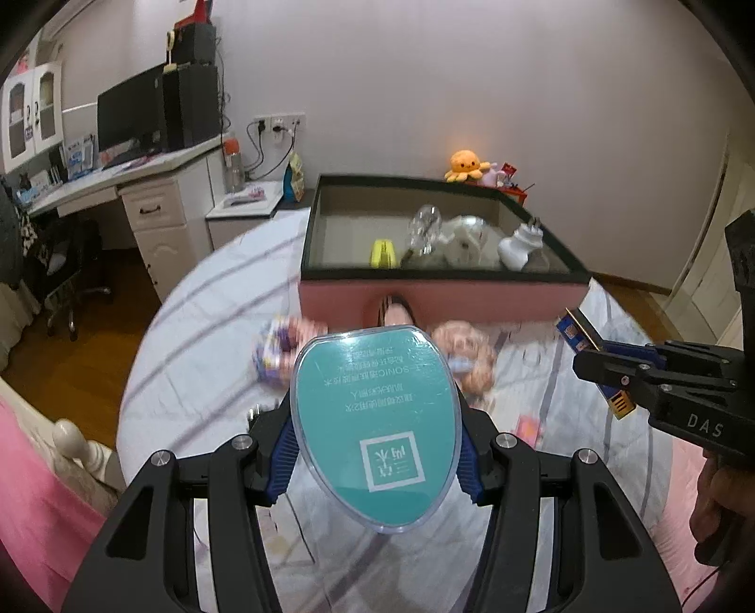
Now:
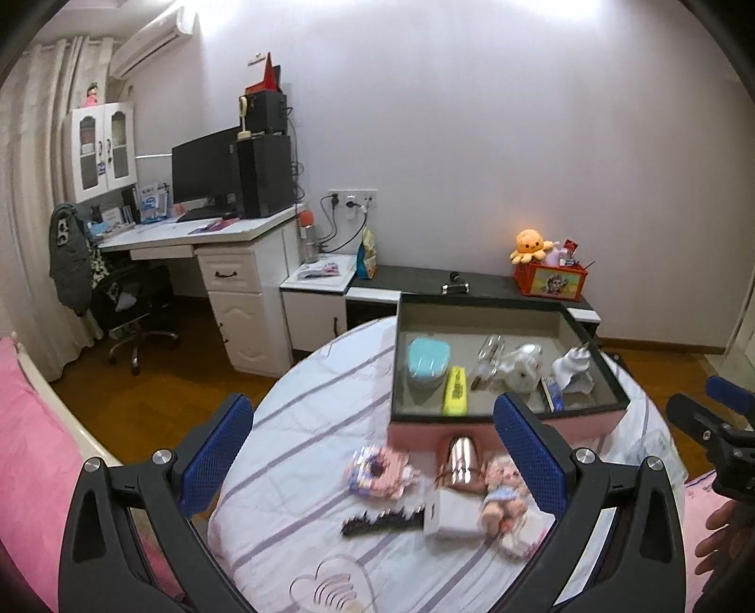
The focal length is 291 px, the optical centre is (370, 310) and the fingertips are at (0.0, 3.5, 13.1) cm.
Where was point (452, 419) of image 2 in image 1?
[380, 274]
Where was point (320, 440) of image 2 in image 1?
[225, 325]
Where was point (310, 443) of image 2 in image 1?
[214, 330]
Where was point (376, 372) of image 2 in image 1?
[292, 252]
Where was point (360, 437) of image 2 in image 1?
[272, 316]
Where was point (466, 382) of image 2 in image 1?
[396, 255]
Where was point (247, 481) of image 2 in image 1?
[142, 385]
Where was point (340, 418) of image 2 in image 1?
[249, 298]
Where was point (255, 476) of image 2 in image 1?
[151, 377]
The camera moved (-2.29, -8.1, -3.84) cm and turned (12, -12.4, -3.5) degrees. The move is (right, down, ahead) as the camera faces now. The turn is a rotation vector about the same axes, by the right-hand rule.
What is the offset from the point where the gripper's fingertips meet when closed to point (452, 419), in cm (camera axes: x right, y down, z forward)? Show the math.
Same point in image 1: (380, 274)
Lens distortion: too large to triangulate
Depth ≈ 24.5 cm
Right of the camera ≈ 7.5 cm
Down from the camera ≈ 10.0 cm
Offset = (right, down, depth) − fingertips = (7.5, 10.0, 24.5) − (0.0, 3.5, 13.1) = (7.5, 6.5, 11.4) cm
Between the fingers? no
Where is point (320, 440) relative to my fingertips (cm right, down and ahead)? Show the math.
Same point in image 1: (225, 325)
Lens distortion: too large to triangulate
Depth ≈ 28.1 cm
Right of the camera ≈ -5.3 cm
Down from the camera ≈ 13.7 cm
Offset = (right, down, depth) − fingertips = (-5.3, 13.7, 28.1) − (0.0, 3.5, 13.1) = (-5.3, 10.2, 15.0) cm
Between the fingers? no
